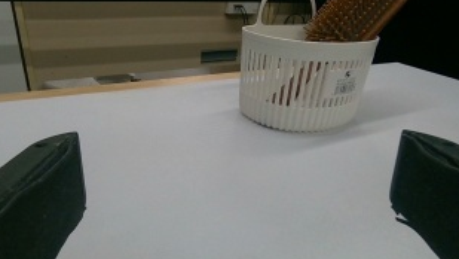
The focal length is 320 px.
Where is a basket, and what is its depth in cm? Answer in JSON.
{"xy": [303, 76], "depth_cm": 32.8}
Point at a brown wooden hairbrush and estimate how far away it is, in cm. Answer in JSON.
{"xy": [363, 6], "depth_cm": 38.0}
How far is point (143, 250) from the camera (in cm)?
20.2
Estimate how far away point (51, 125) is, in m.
0.353
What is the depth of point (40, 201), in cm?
6.8
